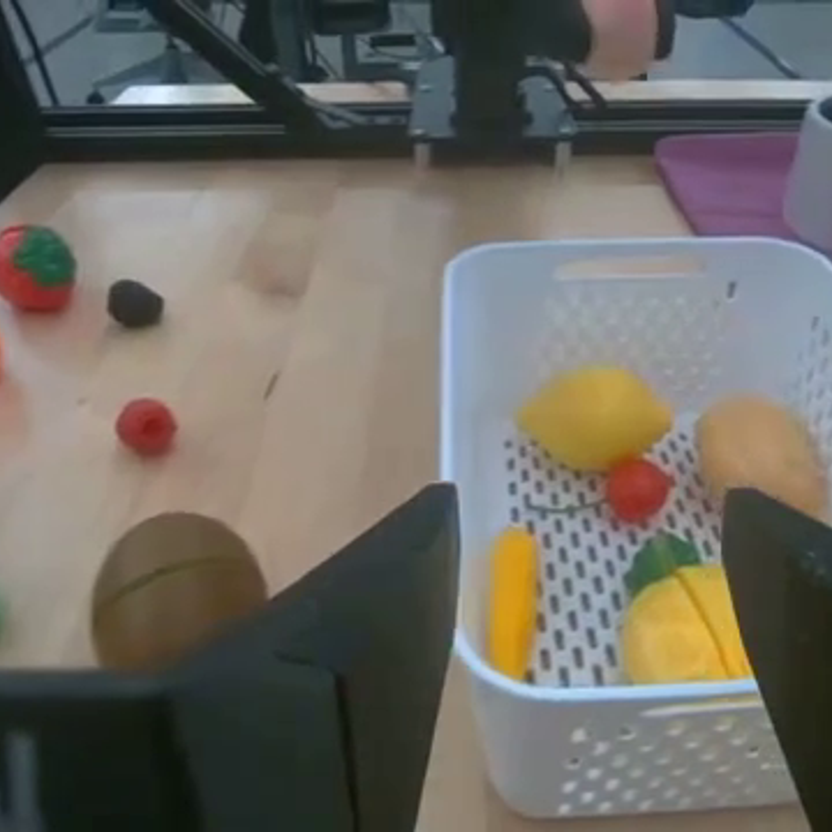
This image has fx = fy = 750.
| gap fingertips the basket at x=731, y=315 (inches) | 9.2 |
